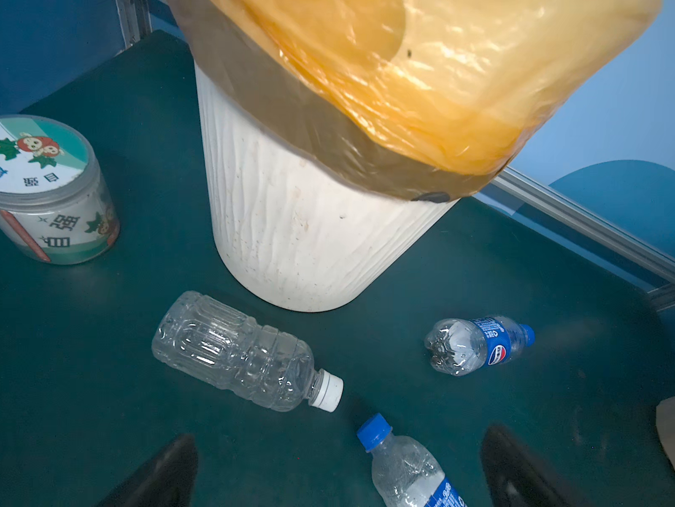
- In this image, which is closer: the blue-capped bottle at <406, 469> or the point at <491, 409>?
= blue-capped bottle at <406, 469>
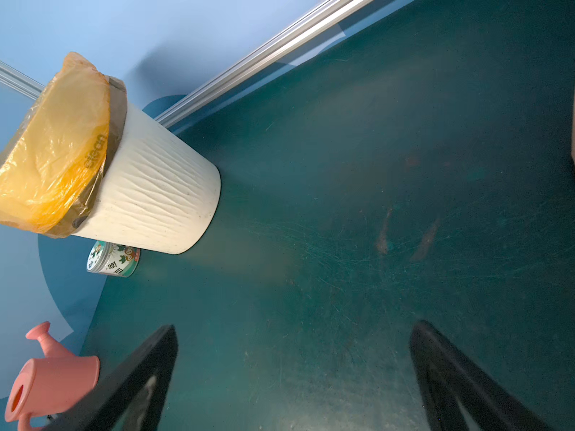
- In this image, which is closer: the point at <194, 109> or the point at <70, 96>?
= point at <70, 96>
